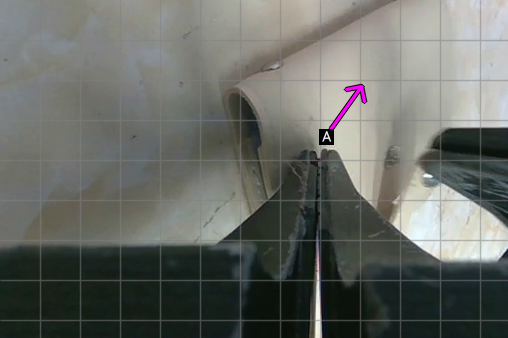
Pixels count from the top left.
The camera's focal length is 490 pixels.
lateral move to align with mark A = 16 mm right.
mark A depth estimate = 176 mm.
